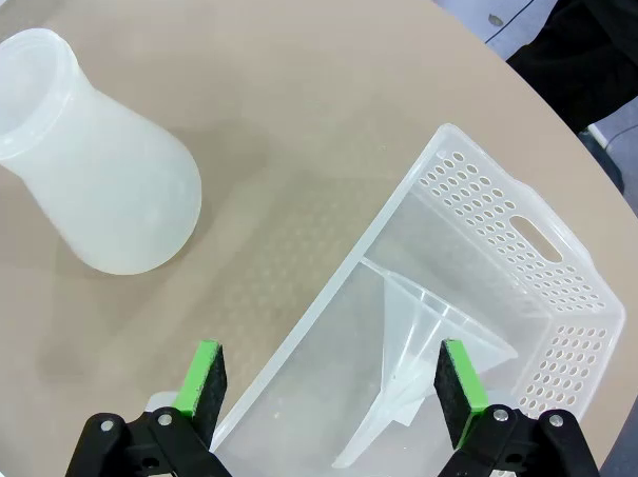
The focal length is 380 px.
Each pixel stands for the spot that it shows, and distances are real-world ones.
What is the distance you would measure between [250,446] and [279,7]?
0.351 meters

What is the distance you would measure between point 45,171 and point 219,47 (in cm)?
21.1

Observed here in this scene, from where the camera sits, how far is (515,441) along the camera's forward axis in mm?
83

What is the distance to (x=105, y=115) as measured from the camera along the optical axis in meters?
0.131

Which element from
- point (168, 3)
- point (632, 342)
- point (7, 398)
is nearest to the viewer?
point (7, 398)

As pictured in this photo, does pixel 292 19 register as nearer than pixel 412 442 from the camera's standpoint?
No

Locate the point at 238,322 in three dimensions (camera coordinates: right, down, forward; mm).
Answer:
(-55, 57, 253)

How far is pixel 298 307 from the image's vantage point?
261 millimetres

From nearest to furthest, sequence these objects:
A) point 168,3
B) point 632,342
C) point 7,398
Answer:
point 7,398, point 168,3, point 632,342

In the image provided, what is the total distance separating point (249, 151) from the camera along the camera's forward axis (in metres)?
0.268

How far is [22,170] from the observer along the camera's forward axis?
0.329ft

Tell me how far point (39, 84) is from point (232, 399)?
0.225 meters

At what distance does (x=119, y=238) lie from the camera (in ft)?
0.609

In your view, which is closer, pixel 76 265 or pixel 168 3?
pixel 76 265

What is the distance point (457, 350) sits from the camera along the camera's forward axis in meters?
0.123

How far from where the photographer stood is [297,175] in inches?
10.72

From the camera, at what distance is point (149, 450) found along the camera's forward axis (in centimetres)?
8.4

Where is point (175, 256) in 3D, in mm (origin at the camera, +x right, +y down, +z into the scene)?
(-98, 12, 250)

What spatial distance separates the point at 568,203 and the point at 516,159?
7.5cm

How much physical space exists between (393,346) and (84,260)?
22.3cm

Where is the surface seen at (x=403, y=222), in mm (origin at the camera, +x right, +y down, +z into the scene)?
(63, -12, 282)

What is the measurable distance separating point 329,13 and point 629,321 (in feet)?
1.458

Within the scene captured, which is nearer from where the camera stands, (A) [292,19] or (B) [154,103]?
(B) [154,103]
